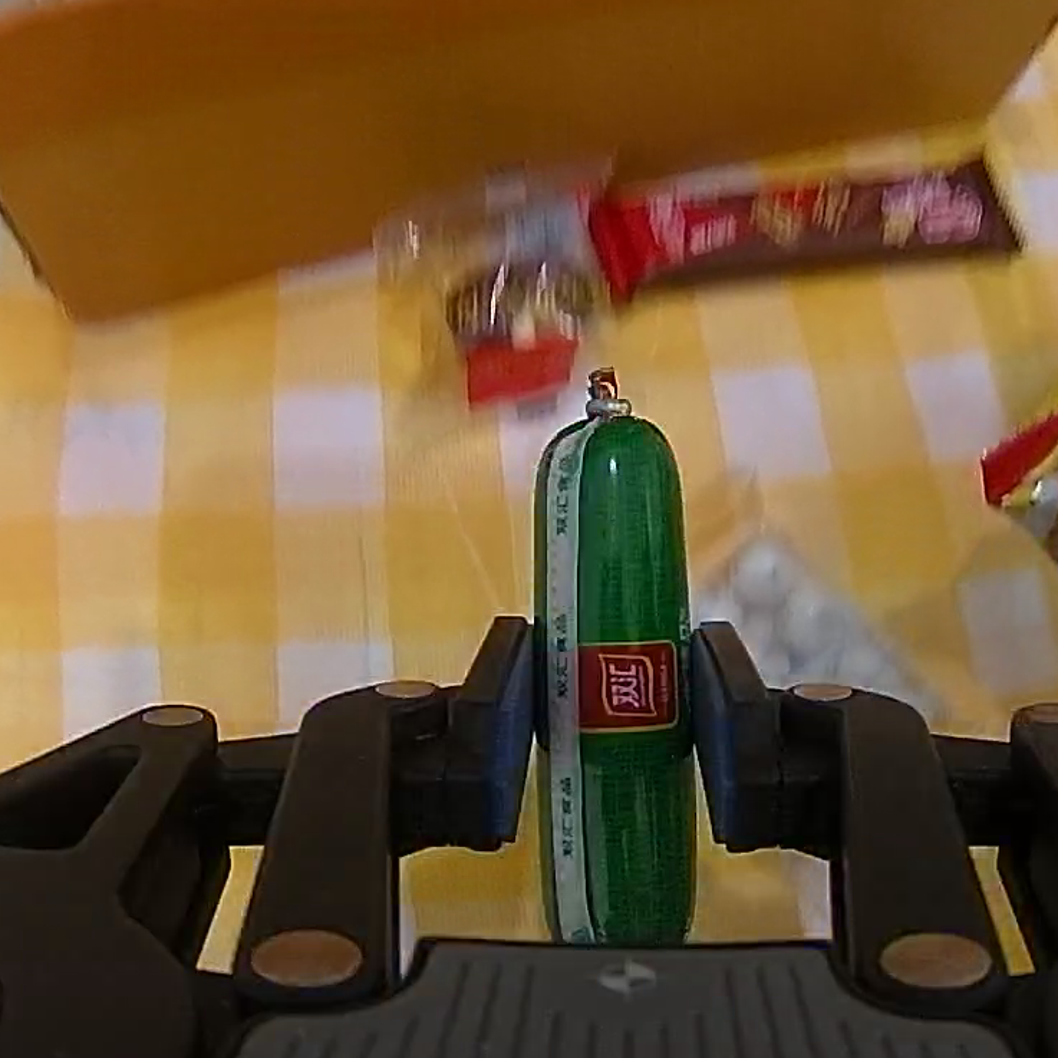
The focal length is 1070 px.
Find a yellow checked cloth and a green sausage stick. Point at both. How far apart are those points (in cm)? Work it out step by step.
Yellow checked cloth: pixel (17, 526), depth: about 23.8 cm
Green sausage stick: pixel (607, 494), depth: about 14.6 cm
Difference in the image plane: about 15.2 cm
Depth difference = 23.8 - 14.6 = 9.2 cm
Total distance = sqrt(difference in the image plane^2 + depth difference^2) = sqrt(15.2^2 + 9.2^2) = 17.8 cm
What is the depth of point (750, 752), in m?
0.104
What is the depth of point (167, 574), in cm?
23.9
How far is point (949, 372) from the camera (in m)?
0.291
